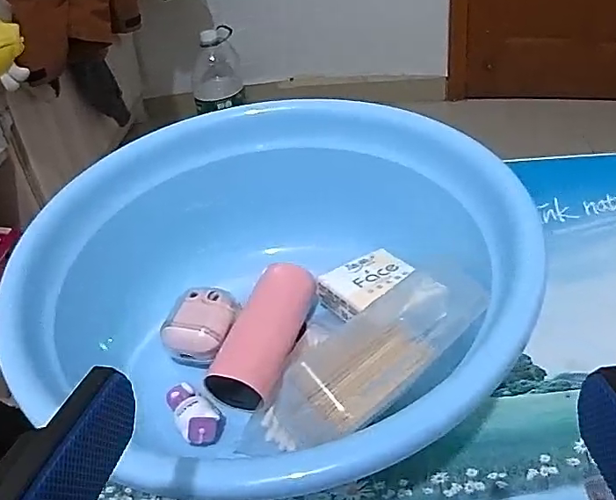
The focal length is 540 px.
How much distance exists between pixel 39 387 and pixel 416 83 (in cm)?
163.0

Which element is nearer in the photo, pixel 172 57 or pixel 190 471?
pixel 190 471

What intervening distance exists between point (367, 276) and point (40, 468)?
245 millimetres

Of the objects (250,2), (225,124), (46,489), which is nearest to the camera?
(46,489)

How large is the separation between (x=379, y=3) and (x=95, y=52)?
2.851 feet

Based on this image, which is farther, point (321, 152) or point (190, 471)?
point (321, 152)

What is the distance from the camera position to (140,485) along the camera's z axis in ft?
0.51

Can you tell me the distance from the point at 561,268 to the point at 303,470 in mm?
255

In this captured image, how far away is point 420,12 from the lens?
1.49 metres

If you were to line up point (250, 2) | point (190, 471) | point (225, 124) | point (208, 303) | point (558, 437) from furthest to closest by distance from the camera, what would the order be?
1. point (250, 2)
2. point (225, 124)
3. point (208, 303)
4. point (558, 437)
5. point (190, 471)

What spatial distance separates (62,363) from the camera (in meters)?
0.23

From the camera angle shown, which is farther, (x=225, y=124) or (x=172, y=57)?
(x=172, y=57)

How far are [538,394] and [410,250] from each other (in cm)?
11.3

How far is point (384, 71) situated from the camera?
1.64 m

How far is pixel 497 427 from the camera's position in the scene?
0.25 metres

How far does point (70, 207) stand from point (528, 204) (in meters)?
0.24

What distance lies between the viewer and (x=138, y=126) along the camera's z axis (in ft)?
5.57

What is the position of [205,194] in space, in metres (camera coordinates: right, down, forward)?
(-0.066, -0.035, 0.340)

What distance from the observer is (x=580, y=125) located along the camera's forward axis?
149.6 cm

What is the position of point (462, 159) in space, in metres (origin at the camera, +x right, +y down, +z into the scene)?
(0.083, -0.048, 0.279)

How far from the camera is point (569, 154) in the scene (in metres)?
1.40

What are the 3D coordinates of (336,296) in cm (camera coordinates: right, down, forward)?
(1.6, 2.6, 30.4)

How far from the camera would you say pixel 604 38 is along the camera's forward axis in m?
1.45
